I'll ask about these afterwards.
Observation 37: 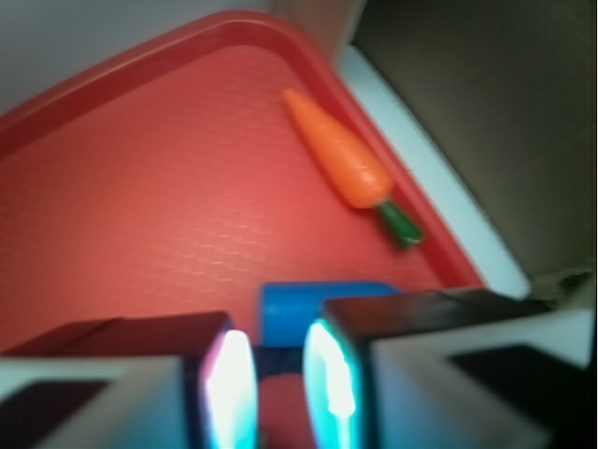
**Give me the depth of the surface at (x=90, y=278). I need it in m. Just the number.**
0.162

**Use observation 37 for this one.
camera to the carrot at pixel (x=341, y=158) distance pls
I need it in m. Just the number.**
0.186

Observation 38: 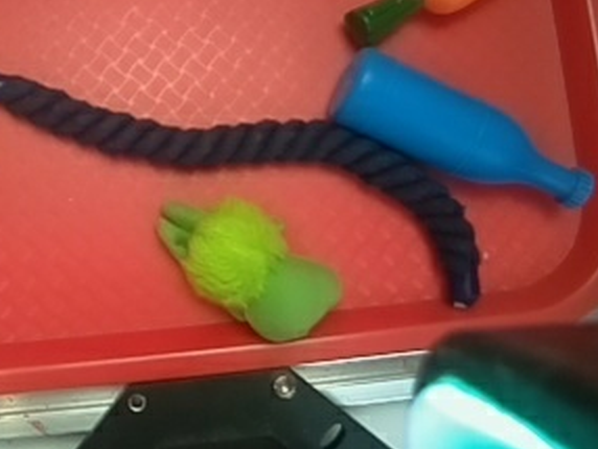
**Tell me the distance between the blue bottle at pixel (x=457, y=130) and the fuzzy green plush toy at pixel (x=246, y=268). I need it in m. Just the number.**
0.096

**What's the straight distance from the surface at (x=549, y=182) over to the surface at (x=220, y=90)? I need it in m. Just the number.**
0.135

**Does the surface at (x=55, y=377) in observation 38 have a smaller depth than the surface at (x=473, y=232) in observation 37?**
Nope

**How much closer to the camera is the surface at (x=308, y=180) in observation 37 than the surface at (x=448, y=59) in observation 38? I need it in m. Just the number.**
0.115

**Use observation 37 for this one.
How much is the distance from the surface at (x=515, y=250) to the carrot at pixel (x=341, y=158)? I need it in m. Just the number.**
0.131

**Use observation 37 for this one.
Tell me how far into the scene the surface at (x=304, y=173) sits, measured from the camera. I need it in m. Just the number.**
0.194

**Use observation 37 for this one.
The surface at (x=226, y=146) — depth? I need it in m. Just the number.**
0.189

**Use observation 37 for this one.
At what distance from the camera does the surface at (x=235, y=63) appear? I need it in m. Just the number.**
0.203

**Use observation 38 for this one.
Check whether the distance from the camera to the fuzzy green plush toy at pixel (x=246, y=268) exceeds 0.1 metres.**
Yep

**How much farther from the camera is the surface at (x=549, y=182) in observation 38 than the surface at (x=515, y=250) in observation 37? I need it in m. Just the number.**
0.093

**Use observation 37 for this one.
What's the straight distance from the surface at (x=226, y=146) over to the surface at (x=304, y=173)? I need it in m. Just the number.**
0.051

